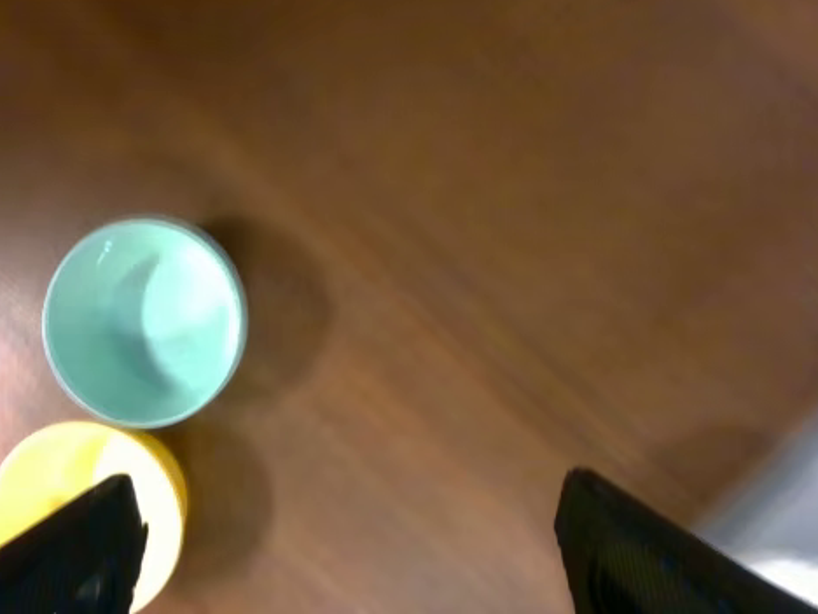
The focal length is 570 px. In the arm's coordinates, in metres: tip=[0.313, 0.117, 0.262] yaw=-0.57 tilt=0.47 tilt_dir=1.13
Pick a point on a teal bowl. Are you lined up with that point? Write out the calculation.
Teal bowl: pixel (142, 319)
Spot straight below the gripper: (381, 358)
Gap right in the picture ≈ -0.160 m
Gap up in the picture ≈ 0.023 m
Picture right, in the arm's axes = (cos(yaw), sin(yaw)) = (cos(-0.57), sin(-0.57)) = (0.842, -0.540)
Picture up, in the arm's axes = (-sin(yaw), cos(yaw)) = (0.540, 0.842)
Move = gap right × picture right + gap up × picture up = -0.160 × (0.842, -0.540) + 0.023 × (0.540, 0.842) = (-0.122, 0.106) m
Goal = tip + move = (0.313, 0.117) + (-0.122, 0.106) = (0.191, 0.223) m
Distance to move = √((-0.122)² + 0.106²) = 0.162 m
Lined up (within 0.02 m)? 0.162 ≥ 0.02, so no
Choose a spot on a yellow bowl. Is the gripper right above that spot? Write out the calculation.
Yellow bowl: pixel (72, 453)
Spot straight below the gripper: (381, 358)
Gap right in the picture ≈ -0.203 m
Gap up in the picture ≈ -0.066 m
Picture right, in the arm's axes = (cos(yaw), sin(yaw)) = (cos(-0.57), sin(-0.57)) = (0.842, -0.540)
Picture up, in the arm's axes = (-sin(yaw), cos(yaw)) = (0.540, 0.842)
Move = gap right × picture right + gap up × picture up = -0.203 × (0.842, -0.540) + (-0.066) × (0.540, 0.842) = (-0.207, 0.054) m
Goal = tip + move = (0.313, 0.117) + (-0.207, 0.054) = (0.106, 0.171) m
Distance to move = √((-0.207)² + 0.054²) = 0.214 m
Lined up (within 0.02 m)? 0.214 ≥ 0.02, so no
